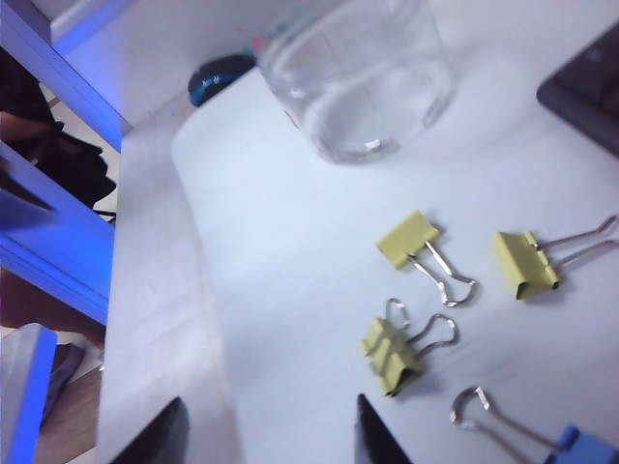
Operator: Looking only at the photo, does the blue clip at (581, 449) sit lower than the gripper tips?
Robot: Yes.
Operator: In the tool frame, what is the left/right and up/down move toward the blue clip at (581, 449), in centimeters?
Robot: It's 8.4cm to the right and 3.5cm down in the gripper's frame.
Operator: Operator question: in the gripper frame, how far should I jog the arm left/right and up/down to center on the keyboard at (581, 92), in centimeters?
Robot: To line the gripper up with the keyboard at (581, 92) in its own frame, it should move 12.0cm to the right and 3.4cm up.
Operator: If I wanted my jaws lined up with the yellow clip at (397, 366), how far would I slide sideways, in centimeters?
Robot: That's 3.9cm to the right.
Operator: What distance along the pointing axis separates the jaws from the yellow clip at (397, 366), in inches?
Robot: Close to 2.1in.
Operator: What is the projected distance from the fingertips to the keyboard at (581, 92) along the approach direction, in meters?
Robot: 0.132m in the pointing direction.
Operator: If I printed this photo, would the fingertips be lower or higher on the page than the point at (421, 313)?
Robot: The fingertips are lower in the photo.
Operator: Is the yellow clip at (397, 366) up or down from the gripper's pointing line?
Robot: It's down.
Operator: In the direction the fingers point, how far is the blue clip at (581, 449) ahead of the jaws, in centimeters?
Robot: About 1.3cm.
